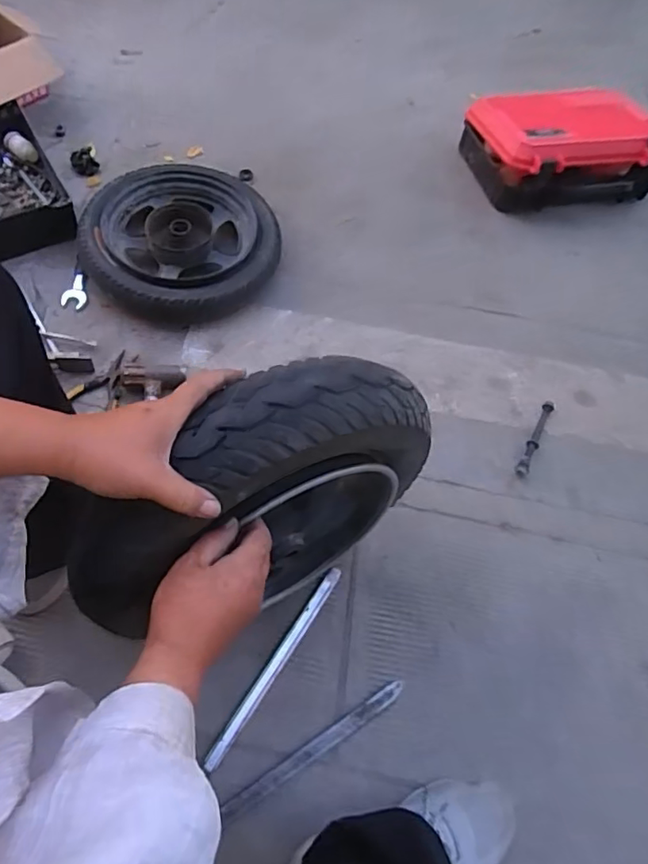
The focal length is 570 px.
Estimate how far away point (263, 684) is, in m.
0.693
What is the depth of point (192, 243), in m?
0.978
